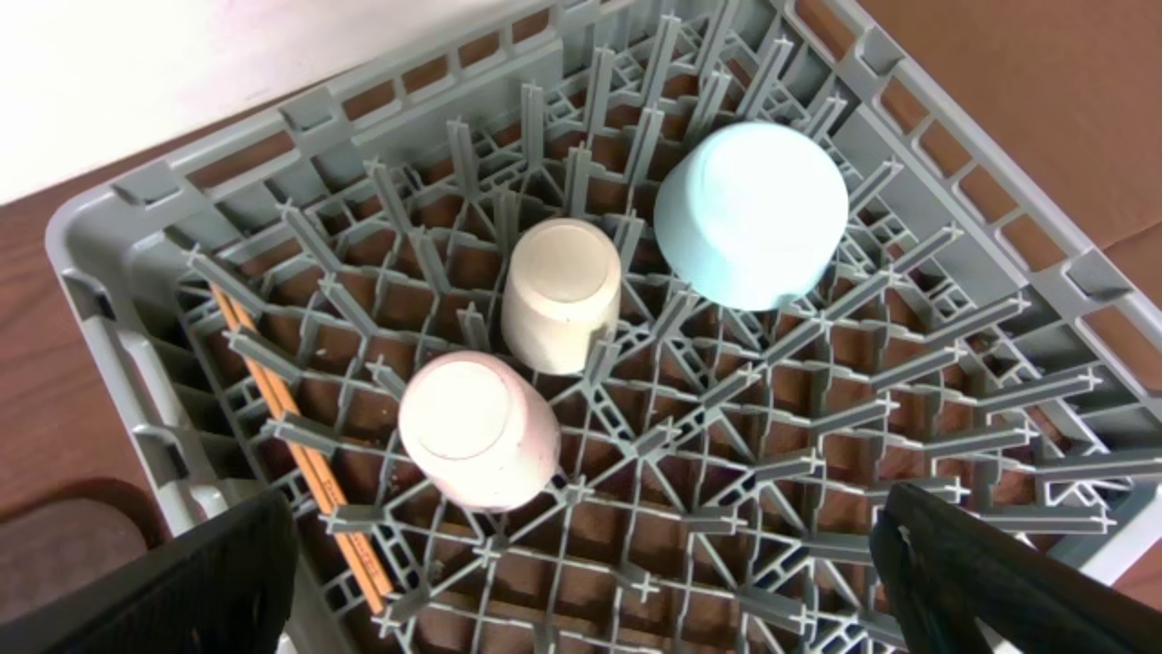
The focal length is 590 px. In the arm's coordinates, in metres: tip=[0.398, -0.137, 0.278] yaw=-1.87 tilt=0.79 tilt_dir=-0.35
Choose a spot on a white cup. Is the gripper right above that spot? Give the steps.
White cup: at (478, 420)
Where the gripper would land: (551, 546)
Gap right in the picture ≈ -0.034 m
Gap up in the picture ≈ 0.050 m
Picture right, in the arm's axes = (cos(yaw), sin(yaw)) = (cos(-1.87), sin(-1.87)) = (-0.295, -0.956)
Picture up, in the arm's axes = (-sin(yaw), cos(yaw)) = (0.956, -0.295)
Move = gap right * picture right + gap up * picture up = -0.034 * (-0.295, -0.956) + 0.050 * (0.956, -0.295) = (0.058, 0.018) m
New position = tip + move = (0.398, -0.137) + (0.058, 0.018) = (0.456, -0.119) m
Distance to move = sqrt(0.058^2 + 0.018^2) = 0.061 m
Lined up (within 0.02 m)? 0.061 >= 0.02, so no
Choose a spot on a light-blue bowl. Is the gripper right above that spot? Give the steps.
Light-blue bowl: at (752, 197)
Where the gripper would land: (551, 546)
Gap right in the picture ≈ 0.109 m
Gap up in the picture ≈ 0.189 m
Picture right, in the arm's axes = (cos(yaw), sin(yaw)) = (cos(-1.87), sin(-1.87)) = (-0.295, -0.956)
Picture up, in the arm's axes = (-sin(yaw), cos(yaw)) = (0.956, -0.295)
Move = gap right * picture right + gap up * picture up = 0.109 * (-0.295, -0.956) + 0.189 * (0.956, -0.295) = (0.149, -0.160) m
New position = tip + move = (0.398, -0.137) + (0.149, -0.160) = (0.547, -0.297) m
Distance to move = sqrt(0.149^2 + (-0.160)^2) = 0.219 m
Lined up (within 0.02 m)? 0.219 >= 0.02, so no
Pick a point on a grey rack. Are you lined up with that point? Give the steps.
Grey rack: at (934, 375)
Where the gripper would land: (551, 546)
Gap right in the picture ≈ 0.252 m
Gap up in the picture ≈ 0.109 m
Picture right, in the arm's axes = (cos(yaw), sin(yaw)) = (cos(-1.87), sin(-1.87)) = (-0.295, -0.956)
Picture up, in the arm's axes = (-sin(yaw), cos(yaw)) = (0.956, -0.295)
Move = gap right * picture right + gap up * picture up = 0.252 * (-0.295, -0.956) + 0.109 * (0.956, -0.295) = (0.030, -0.273) m
New position = tip + move = (0.398, -0.137) + (0.030, -0.273) = (0.428, -0.410) m
Distance to move = sqrt(0.030^2 + (-0.273)^2) = 0.275 m
Lined up (within 0.02 m)? 0.275 >= 0.02, so no
